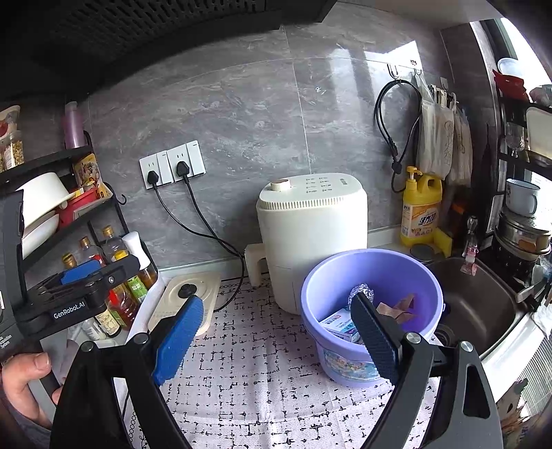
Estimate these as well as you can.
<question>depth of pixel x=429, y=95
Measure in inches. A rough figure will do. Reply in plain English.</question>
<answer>Approximately 15 in.</answer>
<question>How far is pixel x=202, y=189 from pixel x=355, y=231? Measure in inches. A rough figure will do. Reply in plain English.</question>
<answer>approx 15 in</answer>
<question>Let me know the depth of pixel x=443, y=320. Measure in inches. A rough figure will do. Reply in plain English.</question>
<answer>Somewhere near 18 in.</answer>
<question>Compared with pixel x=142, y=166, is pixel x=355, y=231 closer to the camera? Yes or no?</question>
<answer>Yes</answer>
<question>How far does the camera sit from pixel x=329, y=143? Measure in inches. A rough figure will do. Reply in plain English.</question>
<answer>19 in from the camera.</answer>
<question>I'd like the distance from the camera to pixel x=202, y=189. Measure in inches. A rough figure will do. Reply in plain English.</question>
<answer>About 20 in.</answer>
